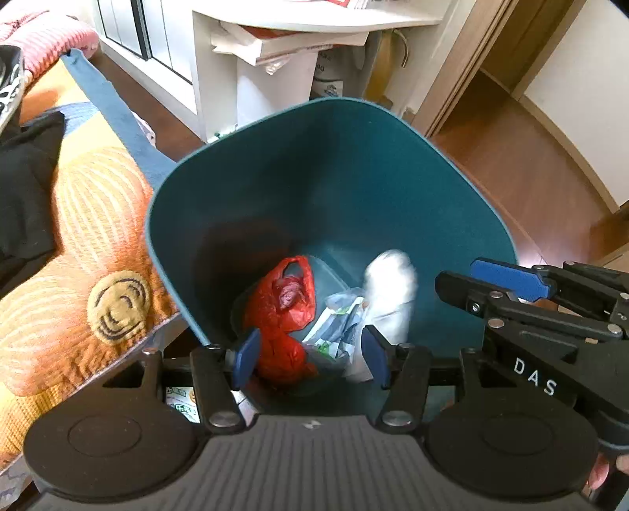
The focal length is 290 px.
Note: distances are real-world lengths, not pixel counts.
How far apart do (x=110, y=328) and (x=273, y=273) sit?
25.6 centimetres

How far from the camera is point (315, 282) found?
468mm

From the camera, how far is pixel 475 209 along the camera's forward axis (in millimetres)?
218

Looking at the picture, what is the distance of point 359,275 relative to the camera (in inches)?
17.32

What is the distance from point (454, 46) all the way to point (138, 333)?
92.8 centimetres

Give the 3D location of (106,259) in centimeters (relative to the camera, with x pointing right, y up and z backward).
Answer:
(-17.9, 0.3, -21.1)

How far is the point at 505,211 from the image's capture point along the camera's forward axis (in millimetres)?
852

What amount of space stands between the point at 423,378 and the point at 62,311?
276 millimetres

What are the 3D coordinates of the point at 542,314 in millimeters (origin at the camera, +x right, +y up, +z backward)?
(92, -20, -90)

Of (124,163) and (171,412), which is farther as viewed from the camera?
(124,163)

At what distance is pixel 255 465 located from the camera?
46mm

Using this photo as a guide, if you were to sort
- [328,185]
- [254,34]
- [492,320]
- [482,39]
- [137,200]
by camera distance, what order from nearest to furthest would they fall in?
[492,320] → [137,200] → [328,185] → [254,34] → [482,39]

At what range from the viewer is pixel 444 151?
899mm

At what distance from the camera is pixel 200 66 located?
0.51 meters

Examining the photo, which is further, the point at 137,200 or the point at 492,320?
the point at 137,200

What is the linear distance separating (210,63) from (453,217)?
60.0 centimetres

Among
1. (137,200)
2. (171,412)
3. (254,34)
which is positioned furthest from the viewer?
(254,34)

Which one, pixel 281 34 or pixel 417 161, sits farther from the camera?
pixel 281 34

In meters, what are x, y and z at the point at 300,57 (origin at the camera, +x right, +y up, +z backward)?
(-0.025, 0.419, -0.496)

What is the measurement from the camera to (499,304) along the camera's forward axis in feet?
0.36

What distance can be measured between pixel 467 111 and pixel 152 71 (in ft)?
4.19

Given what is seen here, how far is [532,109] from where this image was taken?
4.088ft

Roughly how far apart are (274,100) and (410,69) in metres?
0.45
